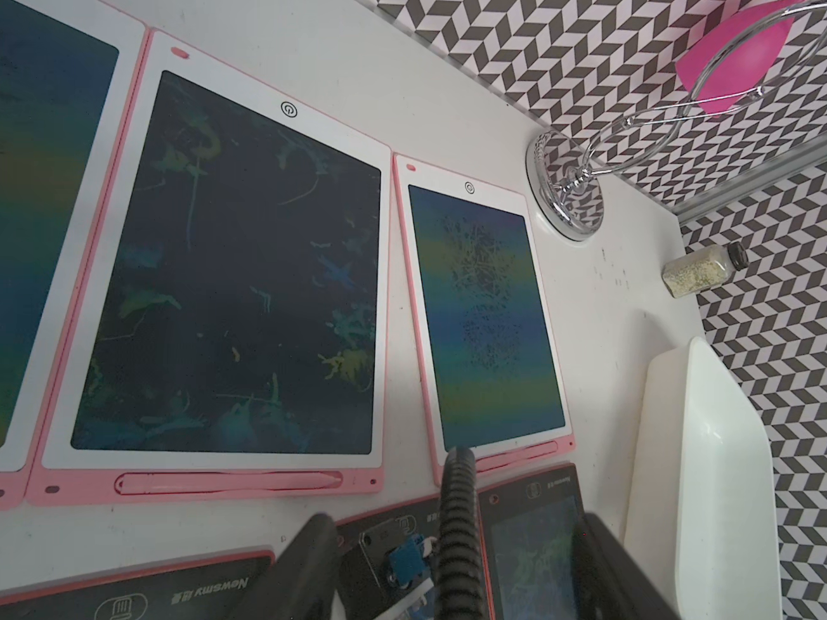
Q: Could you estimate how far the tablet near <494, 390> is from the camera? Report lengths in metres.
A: roughly 0.411 m
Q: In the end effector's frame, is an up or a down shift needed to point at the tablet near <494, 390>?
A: down
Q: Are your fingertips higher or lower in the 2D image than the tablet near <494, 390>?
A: lower
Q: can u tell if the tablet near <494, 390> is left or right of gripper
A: right
